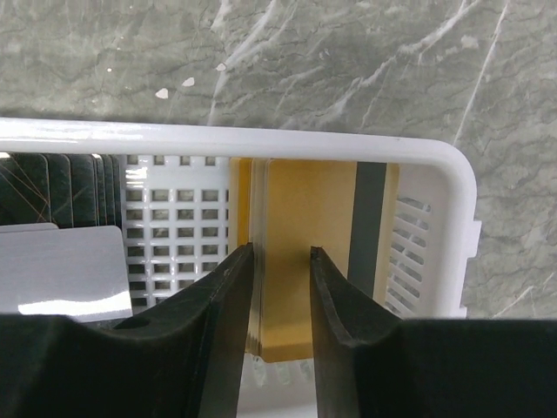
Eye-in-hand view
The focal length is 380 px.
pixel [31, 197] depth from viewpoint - 5.1 in
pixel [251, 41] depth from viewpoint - 5.7 in
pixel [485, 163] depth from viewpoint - 7.0 in
